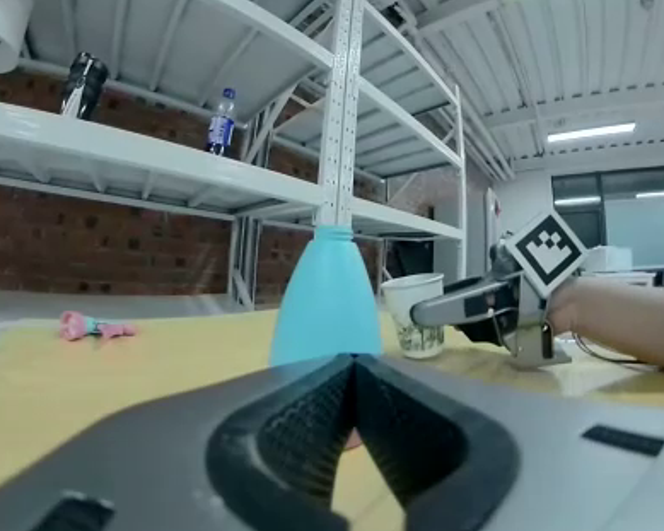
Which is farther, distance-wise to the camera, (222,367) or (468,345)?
(468,345)

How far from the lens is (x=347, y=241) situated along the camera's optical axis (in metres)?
0.17

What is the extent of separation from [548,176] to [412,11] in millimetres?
4096

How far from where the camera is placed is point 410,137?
1054 mm

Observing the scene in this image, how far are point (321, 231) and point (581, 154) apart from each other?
565.9 centimetres

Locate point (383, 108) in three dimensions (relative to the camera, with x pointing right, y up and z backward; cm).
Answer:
(17.9, 56.5, -80.9)

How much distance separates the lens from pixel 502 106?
2.48 meters

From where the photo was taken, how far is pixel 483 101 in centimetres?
246.6

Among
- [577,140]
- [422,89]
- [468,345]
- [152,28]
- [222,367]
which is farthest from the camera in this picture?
[577,140]

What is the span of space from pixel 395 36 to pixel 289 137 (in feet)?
2.29

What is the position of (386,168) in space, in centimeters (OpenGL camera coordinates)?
(34.0, 61.0, -151.4)

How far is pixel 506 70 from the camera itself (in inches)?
73.15

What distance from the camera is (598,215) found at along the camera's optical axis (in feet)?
10.33

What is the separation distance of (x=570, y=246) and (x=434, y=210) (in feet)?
7.80

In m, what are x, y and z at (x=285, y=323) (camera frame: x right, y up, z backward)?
(-0.028, -0.036, -0.158)

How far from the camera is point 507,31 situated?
53.92 inches

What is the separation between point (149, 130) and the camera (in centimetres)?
84.4

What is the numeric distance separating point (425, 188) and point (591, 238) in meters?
3.76

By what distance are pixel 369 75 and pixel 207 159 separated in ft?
3.87

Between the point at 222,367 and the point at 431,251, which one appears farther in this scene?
the point at 431,251

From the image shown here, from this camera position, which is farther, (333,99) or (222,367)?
(333,99)

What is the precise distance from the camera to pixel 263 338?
0.35 metres

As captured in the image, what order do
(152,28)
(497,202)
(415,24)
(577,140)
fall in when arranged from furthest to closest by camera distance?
(577,140) → (497,202) → (415,24) → (152,28)
